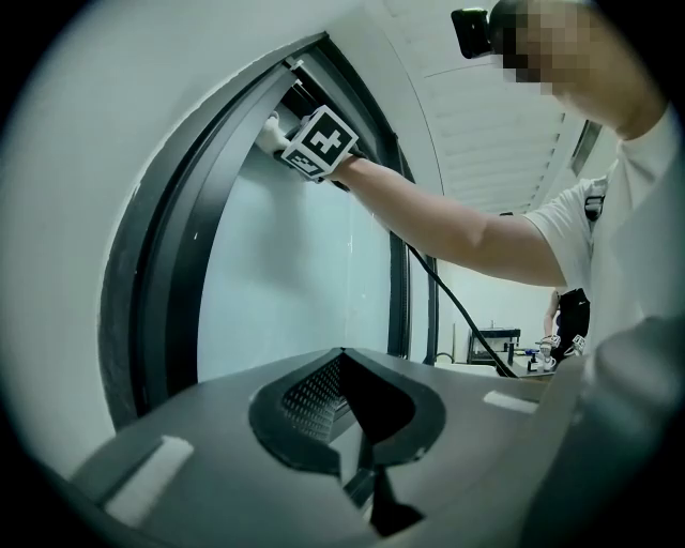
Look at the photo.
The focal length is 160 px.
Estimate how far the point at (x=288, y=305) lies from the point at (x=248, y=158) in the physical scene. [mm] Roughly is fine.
319 mm
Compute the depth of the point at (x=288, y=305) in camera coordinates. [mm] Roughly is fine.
327 mm
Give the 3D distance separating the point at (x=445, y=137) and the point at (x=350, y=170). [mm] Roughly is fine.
1933 mm
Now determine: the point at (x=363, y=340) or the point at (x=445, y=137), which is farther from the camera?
The point at (x=445, y=137)
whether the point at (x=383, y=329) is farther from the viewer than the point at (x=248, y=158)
Yes
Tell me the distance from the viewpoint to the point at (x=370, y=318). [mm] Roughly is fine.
617 mm
